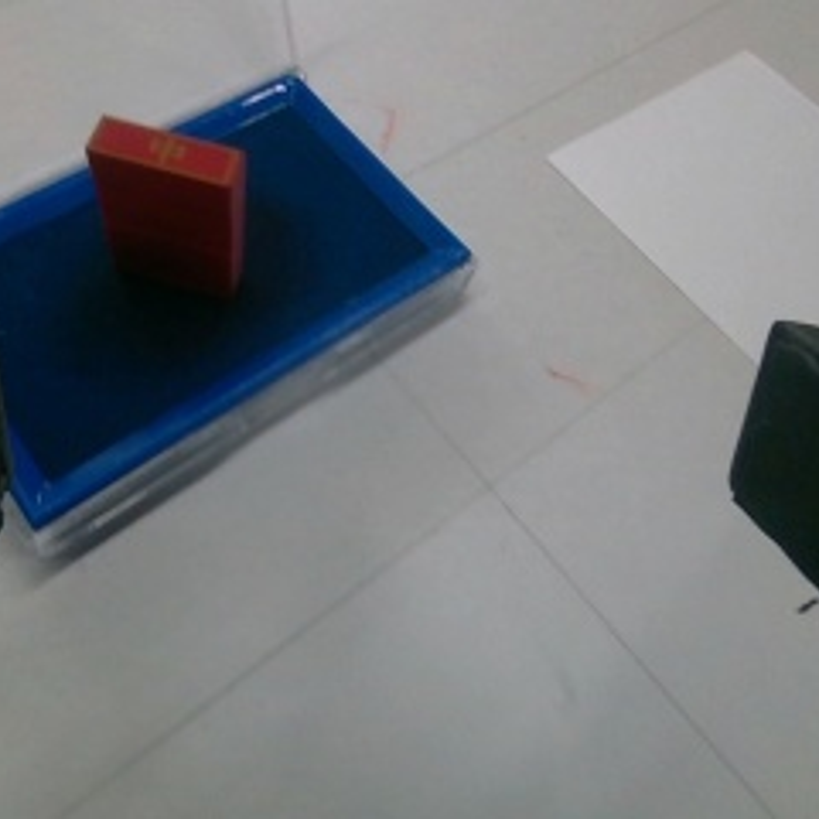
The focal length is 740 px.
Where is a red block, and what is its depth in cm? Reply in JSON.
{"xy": [168, 203], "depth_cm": 16.6}
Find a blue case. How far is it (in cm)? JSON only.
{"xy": [90, 387], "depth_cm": 17.7}
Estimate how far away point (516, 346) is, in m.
0.21
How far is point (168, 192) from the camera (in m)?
0.16
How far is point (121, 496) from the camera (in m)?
0.17
